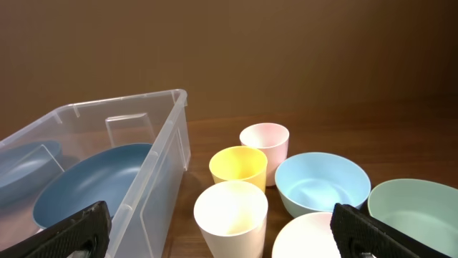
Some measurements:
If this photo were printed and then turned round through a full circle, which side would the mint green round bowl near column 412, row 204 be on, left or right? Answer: Right.
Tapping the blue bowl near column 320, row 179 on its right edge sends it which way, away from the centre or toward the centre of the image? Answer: Toward the centre.
